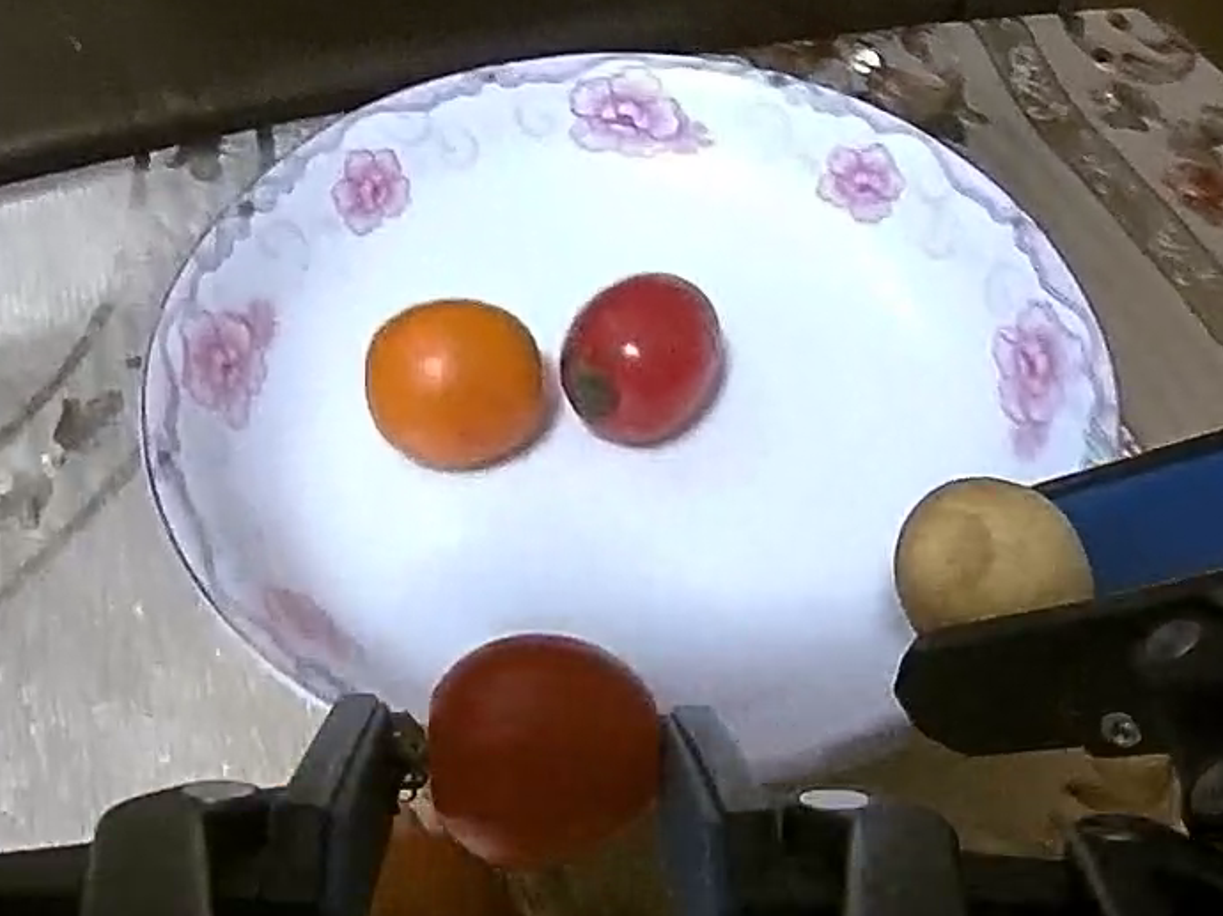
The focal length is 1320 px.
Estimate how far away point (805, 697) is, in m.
0.214
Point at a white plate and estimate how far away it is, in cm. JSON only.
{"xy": [869, 257], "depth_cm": 28.0}
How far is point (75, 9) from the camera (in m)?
0.285
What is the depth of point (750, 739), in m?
0.204
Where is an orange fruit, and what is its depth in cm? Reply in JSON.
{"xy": [451, 378], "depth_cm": 23.8}
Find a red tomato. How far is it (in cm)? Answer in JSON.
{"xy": [543, 743], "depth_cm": 14.3}
